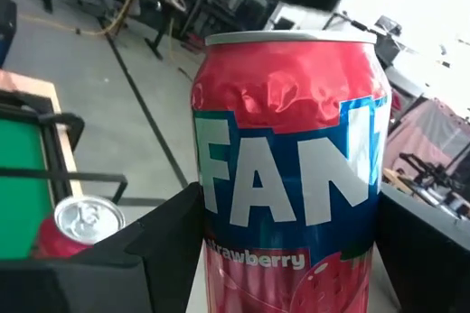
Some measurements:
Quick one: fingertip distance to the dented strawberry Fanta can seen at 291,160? 3.7 centimetres.
